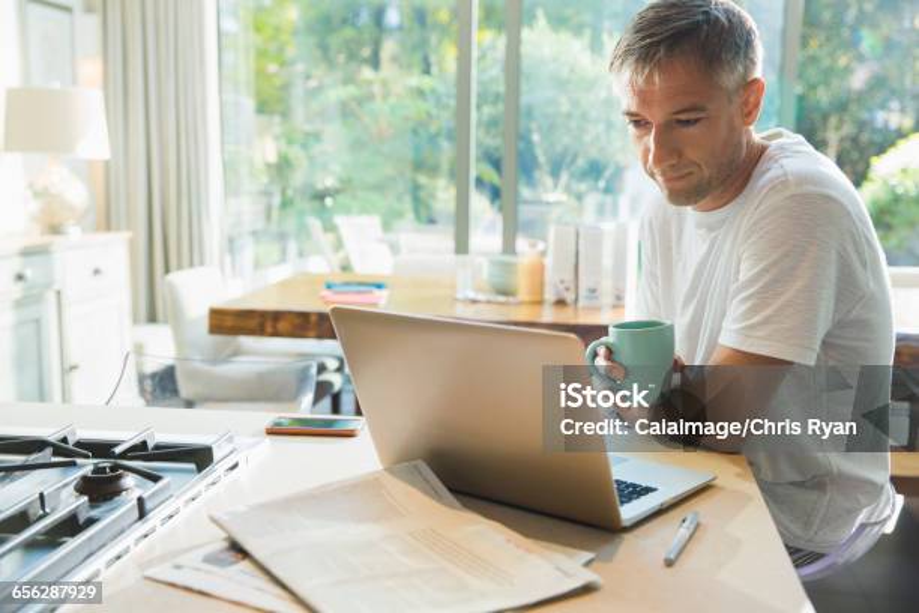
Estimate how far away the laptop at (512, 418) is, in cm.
87.3
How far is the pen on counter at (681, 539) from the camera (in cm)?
82.0
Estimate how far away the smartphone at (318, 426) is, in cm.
120.3
